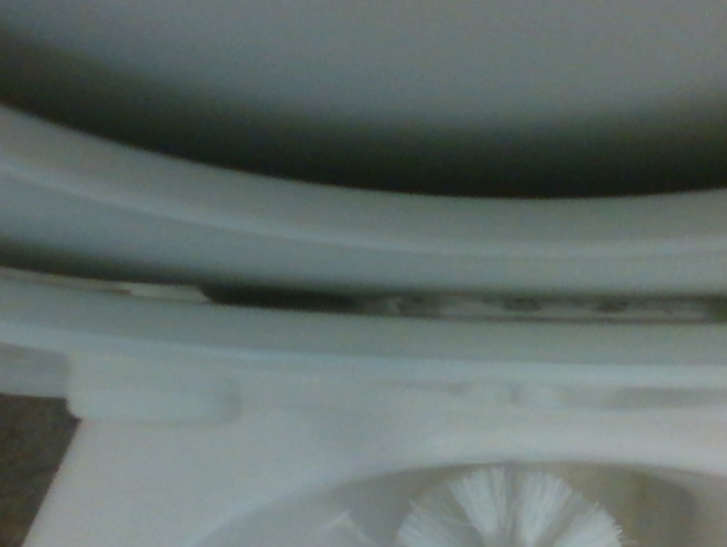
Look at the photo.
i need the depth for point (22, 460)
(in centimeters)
73.5cm, roughly.

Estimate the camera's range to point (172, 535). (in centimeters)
Close to 31.2cm.

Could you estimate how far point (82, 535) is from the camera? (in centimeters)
Looks like 31.2cm.

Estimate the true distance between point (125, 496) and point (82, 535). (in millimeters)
I'd say 14mm.

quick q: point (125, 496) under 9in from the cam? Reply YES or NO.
NO

